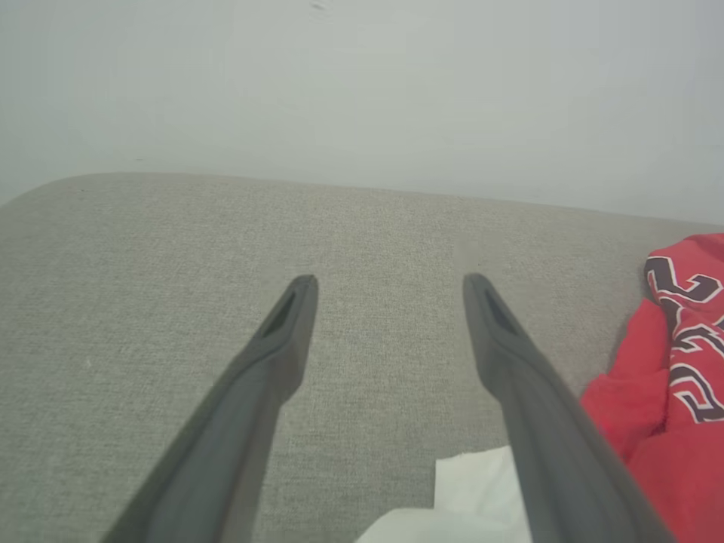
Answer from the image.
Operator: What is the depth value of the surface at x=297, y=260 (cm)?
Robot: 30.2 centimeters.
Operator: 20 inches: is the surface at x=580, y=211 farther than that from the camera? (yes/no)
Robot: No.
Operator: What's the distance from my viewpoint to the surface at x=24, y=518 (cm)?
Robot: 16.6 centimeters.
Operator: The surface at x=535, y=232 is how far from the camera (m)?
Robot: 0.363 meters.
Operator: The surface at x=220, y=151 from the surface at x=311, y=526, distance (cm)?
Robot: 53.6 centimeters.
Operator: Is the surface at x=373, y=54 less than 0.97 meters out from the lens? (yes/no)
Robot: Yes.
